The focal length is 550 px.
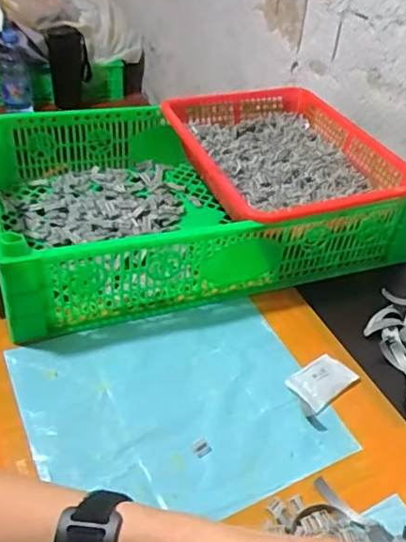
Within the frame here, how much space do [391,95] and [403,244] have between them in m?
0.238

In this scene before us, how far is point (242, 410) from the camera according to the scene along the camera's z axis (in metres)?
0.472

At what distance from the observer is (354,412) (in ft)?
1.571

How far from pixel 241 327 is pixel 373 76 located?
0.449 meters

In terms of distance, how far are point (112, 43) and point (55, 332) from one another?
1173 millimetres

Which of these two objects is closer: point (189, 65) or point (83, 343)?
point (83, 343)

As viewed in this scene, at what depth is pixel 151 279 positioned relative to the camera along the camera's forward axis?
53.9cm

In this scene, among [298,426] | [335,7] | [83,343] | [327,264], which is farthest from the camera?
[335,7]

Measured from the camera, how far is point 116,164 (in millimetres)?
740

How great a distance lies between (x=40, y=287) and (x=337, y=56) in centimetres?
61.2

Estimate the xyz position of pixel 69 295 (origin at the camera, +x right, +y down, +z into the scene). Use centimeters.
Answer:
(-12.2, 2.2, 50.8)

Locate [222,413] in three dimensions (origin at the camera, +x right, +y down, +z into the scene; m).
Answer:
(0.017, 0.122, 0.467)

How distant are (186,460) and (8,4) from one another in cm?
122.7

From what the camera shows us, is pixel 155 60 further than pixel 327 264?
Yes

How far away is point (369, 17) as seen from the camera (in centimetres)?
74.9

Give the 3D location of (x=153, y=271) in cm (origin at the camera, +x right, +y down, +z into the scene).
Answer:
(-4.8, 0.1, 53.4)

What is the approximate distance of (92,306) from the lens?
20.89 inches

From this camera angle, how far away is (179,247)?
0.525 metres

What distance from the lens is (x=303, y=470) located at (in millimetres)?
429

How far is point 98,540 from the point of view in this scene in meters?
0.307

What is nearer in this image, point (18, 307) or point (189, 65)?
point (18, 307)

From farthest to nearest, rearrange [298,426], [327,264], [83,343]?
[327,264] > [83,343] > [298,426]

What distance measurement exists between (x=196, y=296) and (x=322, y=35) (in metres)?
0.532
